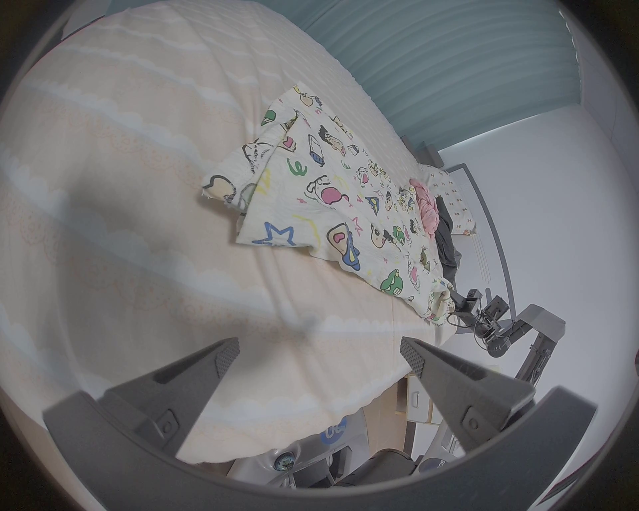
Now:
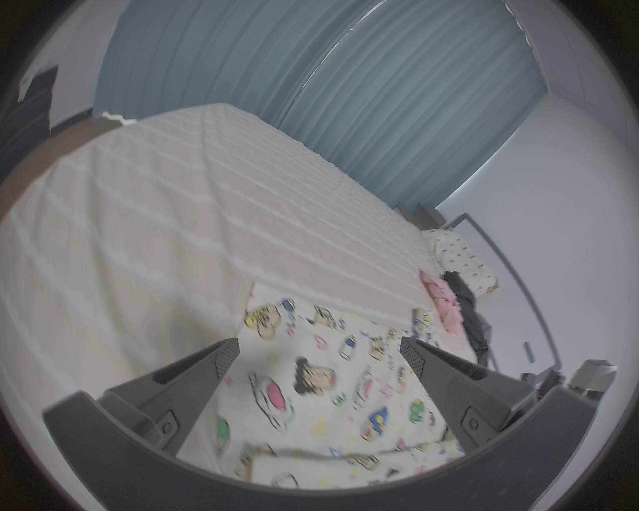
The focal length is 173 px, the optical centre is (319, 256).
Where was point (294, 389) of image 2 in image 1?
[319, 135]
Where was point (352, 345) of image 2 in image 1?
[357, 151]
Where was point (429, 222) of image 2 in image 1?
[428, 160]
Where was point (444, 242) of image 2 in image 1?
[437, 178]
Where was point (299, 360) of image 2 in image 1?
[323, 127]
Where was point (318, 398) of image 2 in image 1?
[334, 151]
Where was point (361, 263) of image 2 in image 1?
[366, 131]
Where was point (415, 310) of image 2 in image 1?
[402, 189]
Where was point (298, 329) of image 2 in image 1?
[324, 115]
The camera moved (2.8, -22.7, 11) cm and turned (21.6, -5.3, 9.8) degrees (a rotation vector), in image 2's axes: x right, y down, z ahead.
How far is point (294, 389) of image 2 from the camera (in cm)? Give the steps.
In image 1: (319, 135)
Lens distortion: too large to triangulate
Depth by eye ≈ 15.8 cm
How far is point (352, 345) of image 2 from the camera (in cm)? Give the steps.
In image 1: (357, 151)
Lens distortion: too large to triangulate
Depth by eye ≈ 24.1 cm
